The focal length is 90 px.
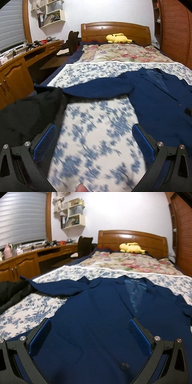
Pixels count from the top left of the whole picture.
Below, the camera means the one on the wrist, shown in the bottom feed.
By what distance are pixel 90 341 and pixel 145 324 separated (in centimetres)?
13.9

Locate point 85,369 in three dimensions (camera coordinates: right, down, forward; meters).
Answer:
(-0.014, 0.131, 0.102)

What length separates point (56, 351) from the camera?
0.131 meters

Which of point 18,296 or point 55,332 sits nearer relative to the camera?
point 55,332

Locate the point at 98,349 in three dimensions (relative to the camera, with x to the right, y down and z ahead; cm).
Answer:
(0.7, 11.5, 14.2)

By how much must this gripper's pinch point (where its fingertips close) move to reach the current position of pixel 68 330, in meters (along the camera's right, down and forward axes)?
(-0.055, 0.055, 0.061)

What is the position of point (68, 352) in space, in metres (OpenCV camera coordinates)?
(-0.049, 0.119, 0.133)

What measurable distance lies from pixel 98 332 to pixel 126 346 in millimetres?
73

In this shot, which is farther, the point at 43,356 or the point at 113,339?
the point at 113,339

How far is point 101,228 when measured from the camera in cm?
164.2

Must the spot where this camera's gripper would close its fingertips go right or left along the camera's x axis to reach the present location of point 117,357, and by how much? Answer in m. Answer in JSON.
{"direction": "right", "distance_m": 0.048}

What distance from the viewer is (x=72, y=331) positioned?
0.186m

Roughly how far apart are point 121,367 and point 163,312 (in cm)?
21.5

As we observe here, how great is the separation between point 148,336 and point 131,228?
1.942m

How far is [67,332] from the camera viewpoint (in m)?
0.181

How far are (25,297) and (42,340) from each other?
36.4 centimetres

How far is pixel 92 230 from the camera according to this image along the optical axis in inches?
67.94

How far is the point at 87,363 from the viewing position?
11.4 cm

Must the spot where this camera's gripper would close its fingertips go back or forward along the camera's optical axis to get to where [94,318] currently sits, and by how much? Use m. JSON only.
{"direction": "forward", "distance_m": 0.099}

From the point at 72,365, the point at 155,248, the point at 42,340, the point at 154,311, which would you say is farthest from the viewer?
the point at 155,248

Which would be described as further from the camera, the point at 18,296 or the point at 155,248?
the point at 155,248

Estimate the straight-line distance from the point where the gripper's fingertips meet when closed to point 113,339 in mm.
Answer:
86

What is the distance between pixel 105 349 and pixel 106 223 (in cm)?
206.2

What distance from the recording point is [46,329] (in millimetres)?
81

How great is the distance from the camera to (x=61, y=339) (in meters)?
0.160

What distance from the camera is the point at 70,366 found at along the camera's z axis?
0.341ft

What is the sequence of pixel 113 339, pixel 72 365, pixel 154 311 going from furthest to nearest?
pixel 154 311 → pixel 113 339 → pixel 72 365
